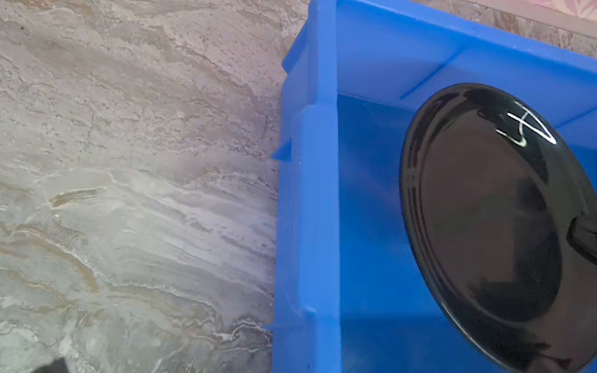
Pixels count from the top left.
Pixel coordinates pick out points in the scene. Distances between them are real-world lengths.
measured distance the point at 190,273 to the point at 109,175:
2.8 inches
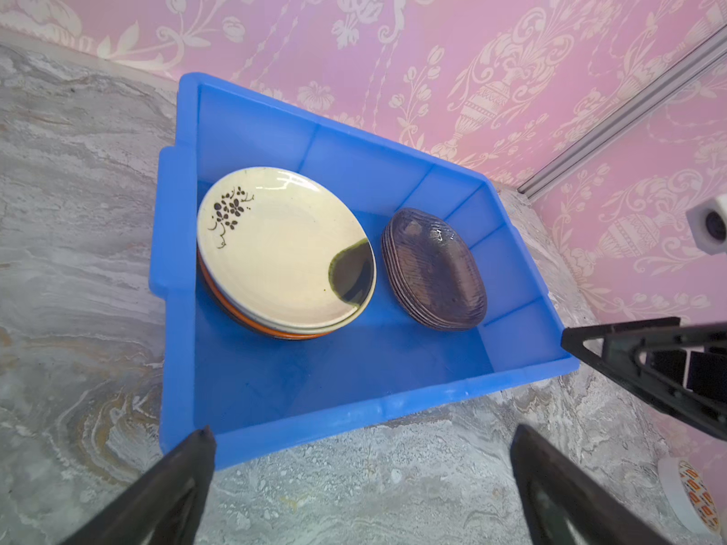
measured distance the point at 582,86 to the point at 325,458:
26.8 inches
